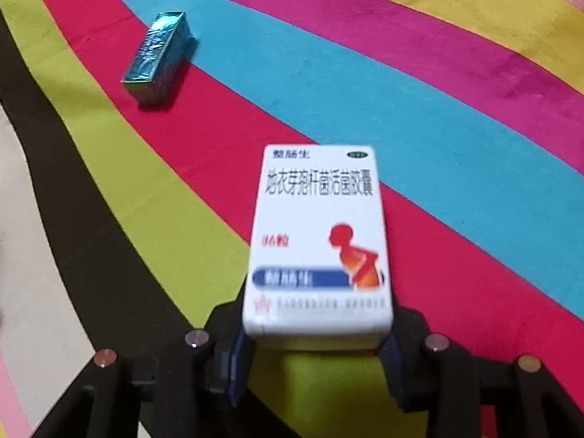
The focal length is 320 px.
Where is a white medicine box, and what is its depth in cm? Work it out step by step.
Pixel: (317, 238)
Edges: (250, 247), (387, 247)
Size in pixels = 387 - 250 = 137 px
Physical size: about 4.4 cm
Depth = focal length * physical size / size in pixels = 320 * 4.4 / 137 = 10.3 cm
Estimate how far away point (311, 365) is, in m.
0.113
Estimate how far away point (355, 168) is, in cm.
11.9
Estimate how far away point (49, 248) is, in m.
0.136
